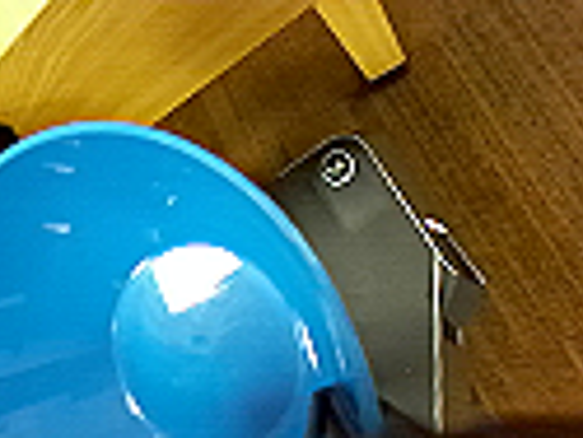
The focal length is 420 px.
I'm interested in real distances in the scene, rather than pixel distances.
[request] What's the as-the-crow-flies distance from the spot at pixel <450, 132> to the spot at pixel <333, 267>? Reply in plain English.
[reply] The real-world distance between the spot at pixel <450, 132> and the spot at pixel <333, 267> is approximately 15.6 inches.
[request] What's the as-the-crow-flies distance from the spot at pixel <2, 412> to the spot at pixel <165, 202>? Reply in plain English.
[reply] The real-world distance between the spot at pixel <2, 412> and the spot at pixel <165, 202> is approximately 4.2 inches.
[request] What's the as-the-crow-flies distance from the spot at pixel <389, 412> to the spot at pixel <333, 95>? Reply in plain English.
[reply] The real-world distance between the spot at pixel <389, 412> and the spot at pixel <333, 95> is approximately 36.1 inches.
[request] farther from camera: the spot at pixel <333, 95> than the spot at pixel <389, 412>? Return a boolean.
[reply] True
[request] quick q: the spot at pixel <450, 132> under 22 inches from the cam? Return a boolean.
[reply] False
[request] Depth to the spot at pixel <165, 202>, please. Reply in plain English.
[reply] The depth of the spot at pixel <165, 202> is 6.5 inches.
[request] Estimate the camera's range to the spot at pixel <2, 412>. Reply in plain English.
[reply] From the viewpoint of this photo, the spot at pixel <2, 412> is 6.5 inches away.
